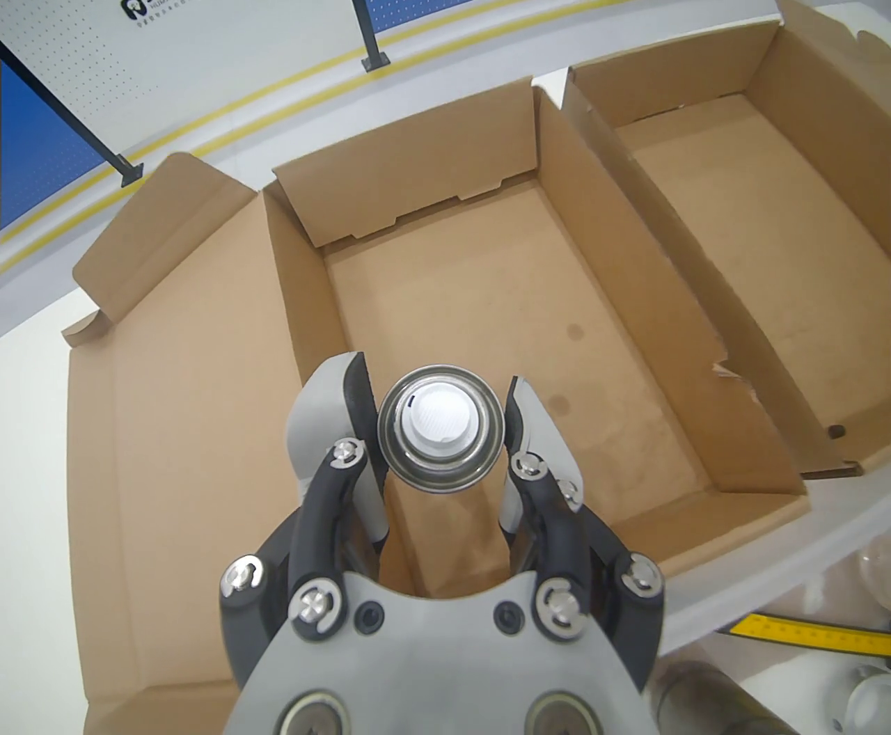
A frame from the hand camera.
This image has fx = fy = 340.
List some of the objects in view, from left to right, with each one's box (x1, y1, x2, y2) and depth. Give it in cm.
1. open brown cardboard box: [66, 80, 807, 735], 27.6 cm
2. metal cylinder: [378, 365, 505, 493], 11.2 cm

